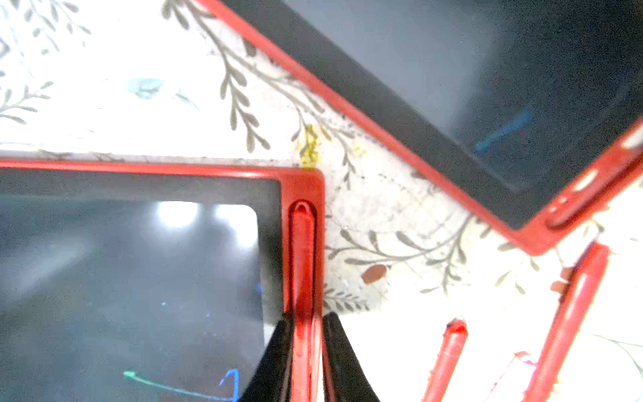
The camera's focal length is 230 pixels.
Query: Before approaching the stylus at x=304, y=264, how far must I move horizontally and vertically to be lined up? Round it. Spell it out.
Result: zero inches left, then one inch up
